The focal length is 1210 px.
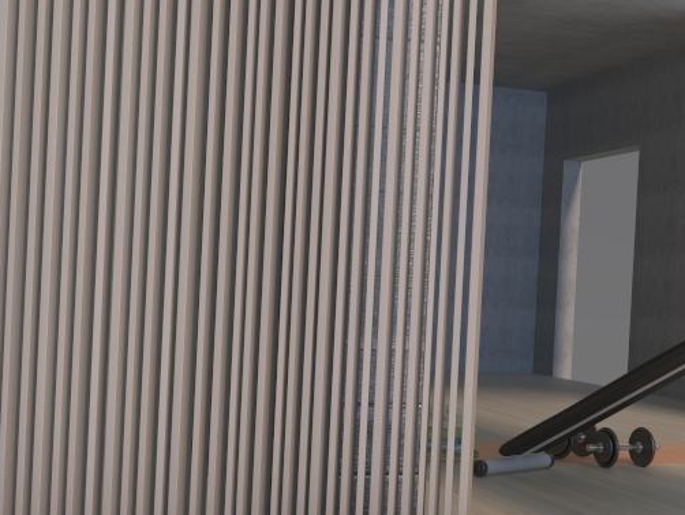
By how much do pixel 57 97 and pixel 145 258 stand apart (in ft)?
1.03

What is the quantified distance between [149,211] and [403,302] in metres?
0.49

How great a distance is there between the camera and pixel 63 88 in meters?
2.12

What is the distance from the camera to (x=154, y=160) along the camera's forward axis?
7.03 ft

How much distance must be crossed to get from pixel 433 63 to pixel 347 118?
0.21m

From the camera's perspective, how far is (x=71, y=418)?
2.10 meters

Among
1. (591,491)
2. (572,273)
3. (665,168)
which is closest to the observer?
(591,491)

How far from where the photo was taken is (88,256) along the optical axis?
2.12 m

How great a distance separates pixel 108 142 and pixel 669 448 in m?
4.48

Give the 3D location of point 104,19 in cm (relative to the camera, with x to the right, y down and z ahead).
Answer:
(-42, -41, 216)

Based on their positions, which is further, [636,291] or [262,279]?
[636,291]

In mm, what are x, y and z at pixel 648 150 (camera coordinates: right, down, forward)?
(2526, -876, 9952)

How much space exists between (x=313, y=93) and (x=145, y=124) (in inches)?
12.6

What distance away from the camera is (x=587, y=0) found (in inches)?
326

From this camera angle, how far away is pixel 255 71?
2.22 m

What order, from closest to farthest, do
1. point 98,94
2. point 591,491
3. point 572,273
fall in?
point 98,94 < point 591,491 < point 572,273

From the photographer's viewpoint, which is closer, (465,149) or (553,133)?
(465,149)

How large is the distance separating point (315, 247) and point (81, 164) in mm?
439

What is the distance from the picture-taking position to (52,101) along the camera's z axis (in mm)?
2098

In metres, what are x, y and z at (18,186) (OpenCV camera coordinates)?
(-0.55, -0.12, 2.08)

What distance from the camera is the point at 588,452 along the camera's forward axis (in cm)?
541

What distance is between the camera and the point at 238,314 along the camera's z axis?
2.17 m

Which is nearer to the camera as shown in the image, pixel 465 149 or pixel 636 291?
pixel 465 149
